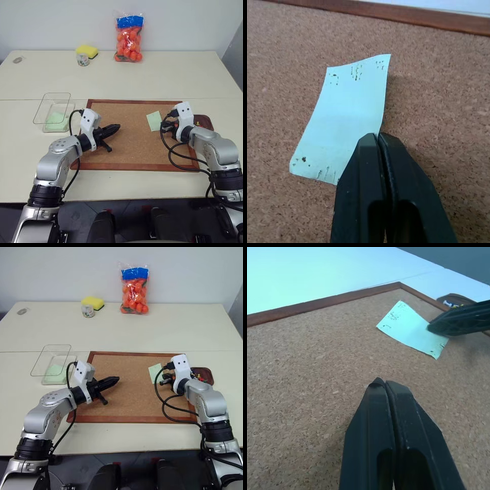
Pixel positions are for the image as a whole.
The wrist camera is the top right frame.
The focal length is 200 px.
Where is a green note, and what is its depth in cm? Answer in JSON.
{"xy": [343, 119], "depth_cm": 11.6}
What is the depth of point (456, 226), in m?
0.084
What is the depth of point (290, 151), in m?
0.116
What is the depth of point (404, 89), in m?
0.122
